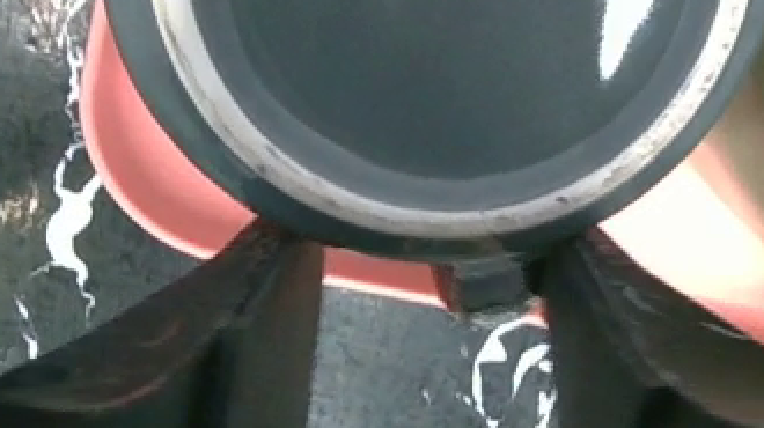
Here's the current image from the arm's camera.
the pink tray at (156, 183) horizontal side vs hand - Left.
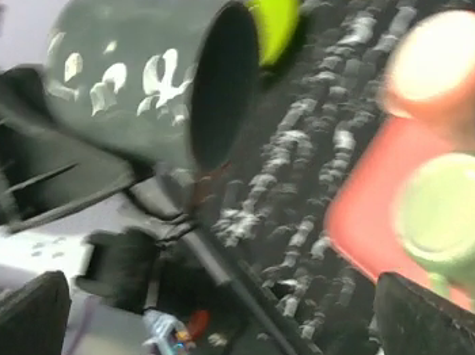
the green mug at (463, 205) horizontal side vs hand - Right.
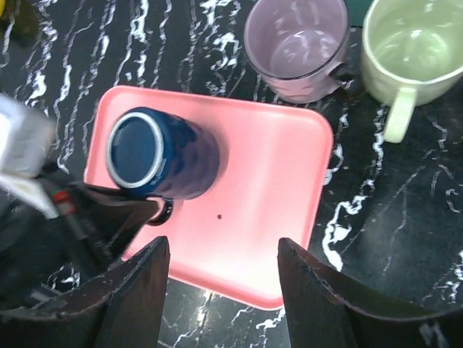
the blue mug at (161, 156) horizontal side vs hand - Left.
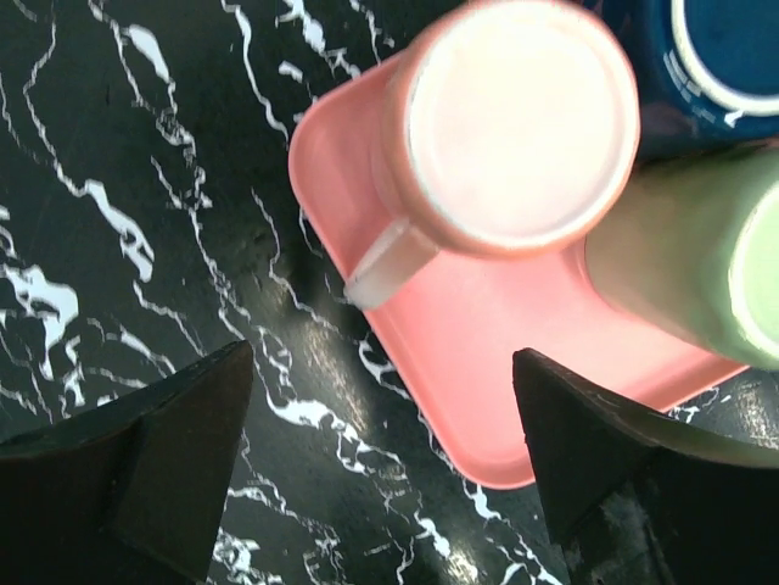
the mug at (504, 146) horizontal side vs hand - Right.
